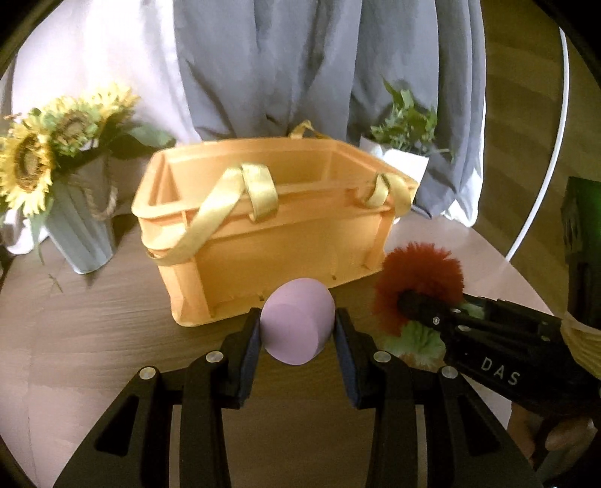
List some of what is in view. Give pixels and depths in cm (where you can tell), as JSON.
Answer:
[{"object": "desk", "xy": [94, 338]}, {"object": "open orange crate", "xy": [286, 240], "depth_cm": 21.4}, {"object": "smooth lilac foam egg", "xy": [297, 323], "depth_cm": 9.7}]

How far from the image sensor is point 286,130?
16.61 inches

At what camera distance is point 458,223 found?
1.658 ft

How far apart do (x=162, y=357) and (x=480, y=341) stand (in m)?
0.258

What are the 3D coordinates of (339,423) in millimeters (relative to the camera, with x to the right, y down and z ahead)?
(37, 149, 163)

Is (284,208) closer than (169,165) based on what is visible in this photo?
Yes

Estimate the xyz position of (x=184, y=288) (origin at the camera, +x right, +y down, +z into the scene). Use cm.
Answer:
(-10.4, 3.1, 19.3)

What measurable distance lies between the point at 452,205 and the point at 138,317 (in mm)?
682

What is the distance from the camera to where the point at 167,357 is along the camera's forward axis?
0.625ft

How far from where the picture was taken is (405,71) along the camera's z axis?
321 mm

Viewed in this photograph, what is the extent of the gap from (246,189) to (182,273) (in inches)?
3.61

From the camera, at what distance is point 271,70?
0.312 meters

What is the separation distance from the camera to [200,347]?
20.7cm

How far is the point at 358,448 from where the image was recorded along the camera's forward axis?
143 millimetres

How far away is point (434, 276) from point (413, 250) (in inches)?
0.99

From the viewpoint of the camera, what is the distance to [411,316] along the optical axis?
5.46 inches

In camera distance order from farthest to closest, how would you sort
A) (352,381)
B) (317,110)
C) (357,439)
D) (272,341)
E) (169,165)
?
(317,110) → (169,165) → (357,439) → (272,341) → (352,381)

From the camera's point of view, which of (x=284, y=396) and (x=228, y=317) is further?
(x=228, y=317)
